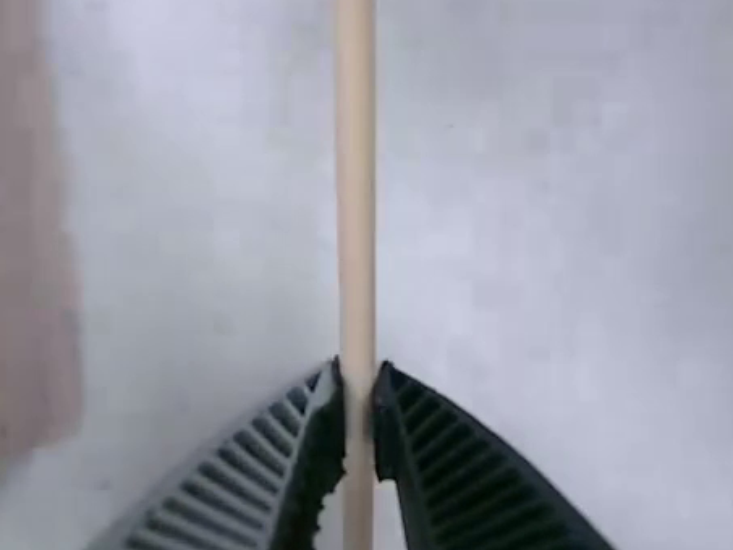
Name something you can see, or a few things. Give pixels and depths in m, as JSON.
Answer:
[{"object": "table", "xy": [654, 112], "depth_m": 0.145}]

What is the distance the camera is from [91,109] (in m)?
0.162

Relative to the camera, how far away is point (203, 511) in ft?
0.319

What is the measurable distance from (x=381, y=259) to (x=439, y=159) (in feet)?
0.086

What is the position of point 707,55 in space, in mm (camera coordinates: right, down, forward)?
(66, -42, 140)

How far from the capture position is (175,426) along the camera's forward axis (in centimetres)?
18.5

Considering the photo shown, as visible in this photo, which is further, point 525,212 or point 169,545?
point 525,212

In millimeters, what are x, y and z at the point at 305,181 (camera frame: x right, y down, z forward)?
(-14, -21, 162)

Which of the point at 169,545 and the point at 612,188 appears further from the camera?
the point at 612,188

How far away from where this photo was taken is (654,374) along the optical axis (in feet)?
0.535

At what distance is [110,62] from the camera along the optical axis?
0.159 meters

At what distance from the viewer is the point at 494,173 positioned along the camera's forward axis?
154 millimetres

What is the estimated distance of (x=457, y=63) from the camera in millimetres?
147

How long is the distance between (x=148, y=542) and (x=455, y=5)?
0.109 metres

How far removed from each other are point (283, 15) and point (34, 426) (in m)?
0.120

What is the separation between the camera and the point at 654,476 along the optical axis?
0.561 ft

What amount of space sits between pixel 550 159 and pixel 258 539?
9.6cm
